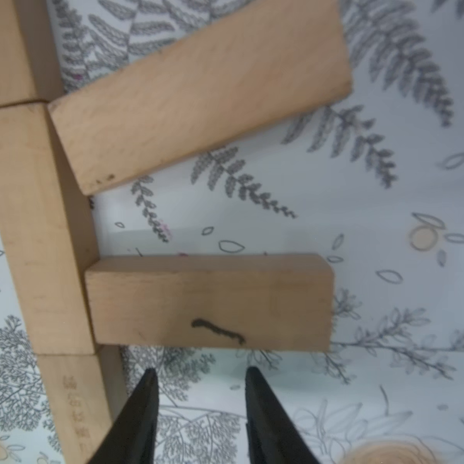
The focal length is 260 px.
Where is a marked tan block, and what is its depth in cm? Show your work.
Location: (219, 302)
Edge pixels: (89, 302), (331, 302)
Size in pixels = 331 - 89 = 242 px
True size: about 7.6 cm
Distance = focal length * true size / size in pixels = 260 * 7.6 / 242 = 8.2 cm
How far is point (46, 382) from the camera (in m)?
0.10
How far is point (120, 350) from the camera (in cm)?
10.6
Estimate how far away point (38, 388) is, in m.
0.12
